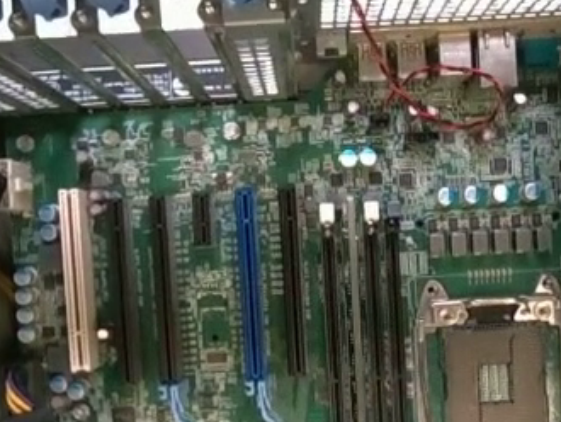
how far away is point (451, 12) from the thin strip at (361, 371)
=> Approximately 16.5 cm
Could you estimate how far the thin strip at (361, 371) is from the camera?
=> Approximately 31.4 cm
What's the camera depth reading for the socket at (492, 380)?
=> Approximately 31.8 cm
